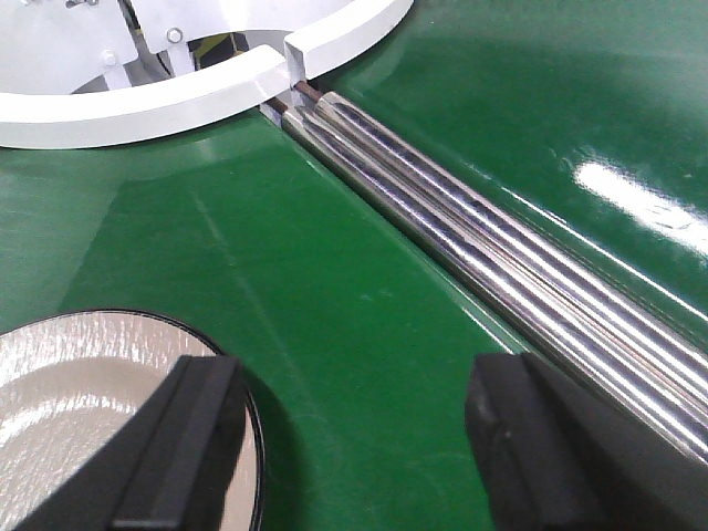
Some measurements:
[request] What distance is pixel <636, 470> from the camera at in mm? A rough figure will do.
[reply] 73
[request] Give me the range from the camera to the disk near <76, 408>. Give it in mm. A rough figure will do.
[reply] 316
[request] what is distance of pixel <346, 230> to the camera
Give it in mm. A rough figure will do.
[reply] 436
